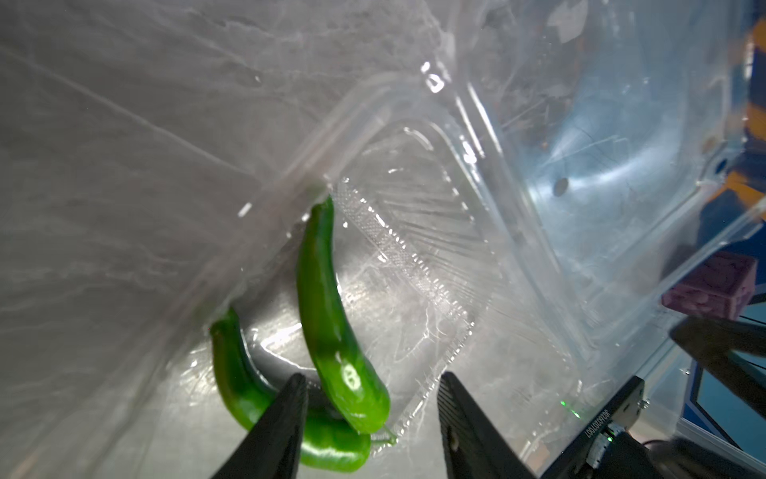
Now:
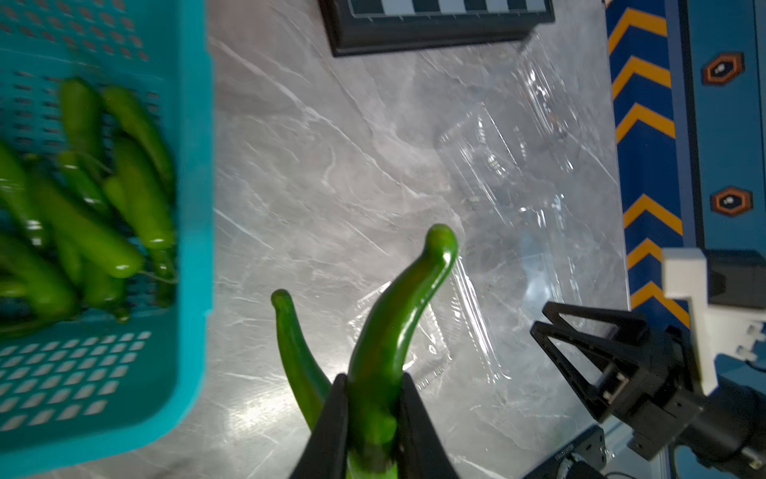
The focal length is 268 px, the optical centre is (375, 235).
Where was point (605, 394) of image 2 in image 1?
moved
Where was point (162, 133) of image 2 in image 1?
out of view
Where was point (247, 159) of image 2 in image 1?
out of view
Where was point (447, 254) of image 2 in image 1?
moved
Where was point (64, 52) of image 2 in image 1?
out of view
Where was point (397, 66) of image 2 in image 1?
out of view
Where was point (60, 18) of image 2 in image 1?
out of view
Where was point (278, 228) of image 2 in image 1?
out of view
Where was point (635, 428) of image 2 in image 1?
moved
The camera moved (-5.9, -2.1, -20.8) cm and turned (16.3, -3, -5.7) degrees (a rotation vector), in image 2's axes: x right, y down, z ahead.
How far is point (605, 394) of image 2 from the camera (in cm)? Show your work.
Same point in image 1: it moved, so can't triangulate
Depth ≈ 22.7 cm
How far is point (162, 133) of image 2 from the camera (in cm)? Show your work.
Same point in image 1: out of view, so can't triangulate
Depth ≈ 22.6 cm
